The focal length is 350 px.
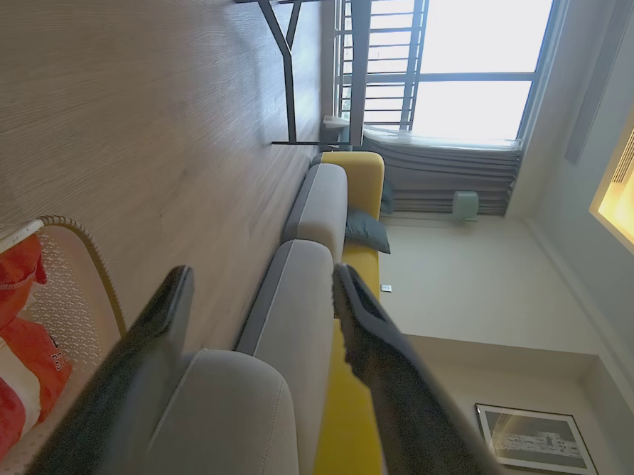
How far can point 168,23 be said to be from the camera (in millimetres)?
786

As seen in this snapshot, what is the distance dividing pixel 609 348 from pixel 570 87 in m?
2.044

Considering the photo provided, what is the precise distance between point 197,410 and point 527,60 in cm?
374.2

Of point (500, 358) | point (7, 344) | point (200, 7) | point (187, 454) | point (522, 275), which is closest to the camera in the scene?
point (7, 344)

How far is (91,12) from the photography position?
0.549 metres

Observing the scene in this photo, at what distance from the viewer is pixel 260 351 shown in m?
1.299

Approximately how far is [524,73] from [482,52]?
0.416m

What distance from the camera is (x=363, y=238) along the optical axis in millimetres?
2797

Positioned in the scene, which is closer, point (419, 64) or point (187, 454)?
point (187, 454)

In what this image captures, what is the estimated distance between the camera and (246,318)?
152.5 cm

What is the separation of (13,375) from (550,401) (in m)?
2.856

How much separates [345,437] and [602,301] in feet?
7.059

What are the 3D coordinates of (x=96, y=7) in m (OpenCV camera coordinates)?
(-0.394, -0.415, 0.561)

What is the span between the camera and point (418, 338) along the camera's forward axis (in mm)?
2501

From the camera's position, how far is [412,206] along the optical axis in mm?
3825

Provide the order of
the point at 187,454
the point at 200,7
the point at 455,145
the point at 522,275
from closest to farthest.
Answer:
the point at 187,454
the point at 200,7
the point at 522,275
the point at 455,145

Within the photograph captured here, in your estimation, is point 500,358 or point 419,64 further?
point 419,64

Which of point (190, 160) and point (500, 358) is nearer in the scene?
point (190, 160)

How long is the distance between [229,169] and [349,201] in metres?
1.894

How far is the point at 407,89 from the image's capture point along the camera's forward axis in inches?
135.02

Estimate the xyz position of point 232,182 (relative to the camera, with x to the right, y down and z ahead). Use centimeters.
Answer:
(-31.6, -20.5, 126.4)

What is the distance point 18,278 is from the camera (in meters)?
0.338

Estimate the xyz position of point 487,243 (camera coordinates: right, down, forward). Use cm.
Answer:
(155.8, 5.0, 340.1)
